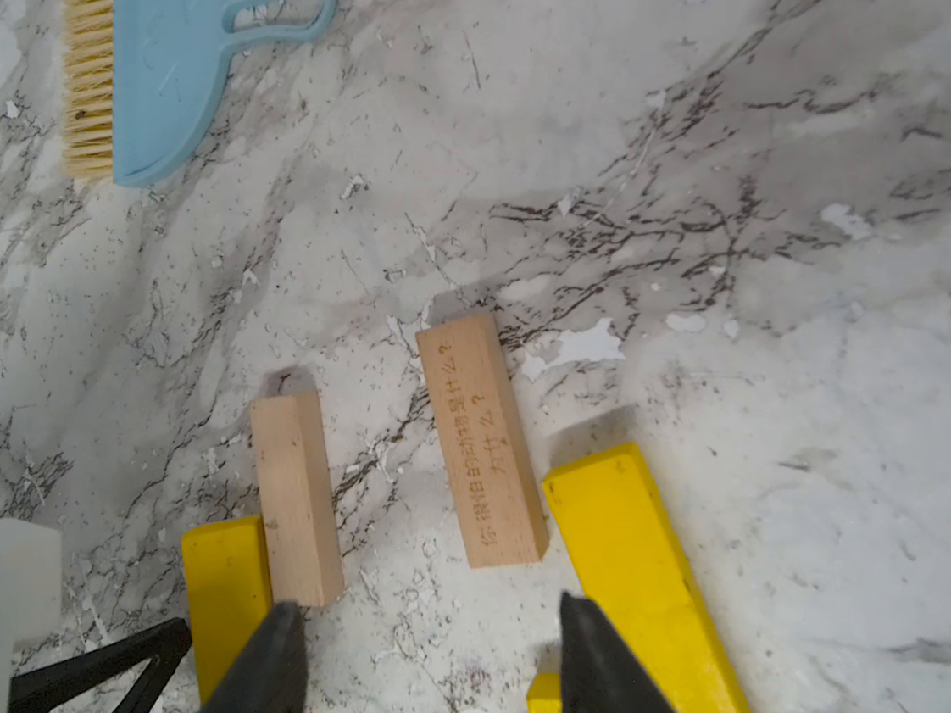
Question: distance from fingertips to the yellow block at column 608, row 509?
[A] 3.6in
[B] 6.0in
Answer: A

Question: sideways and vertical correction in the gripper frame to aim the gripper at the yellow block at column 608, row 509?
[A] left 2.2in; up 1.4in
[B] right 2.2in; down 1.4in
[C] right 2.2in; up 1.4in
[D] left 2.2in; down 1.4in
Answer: B

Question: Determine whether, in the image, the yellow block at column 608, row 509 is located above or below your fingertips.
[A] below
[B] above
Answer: B

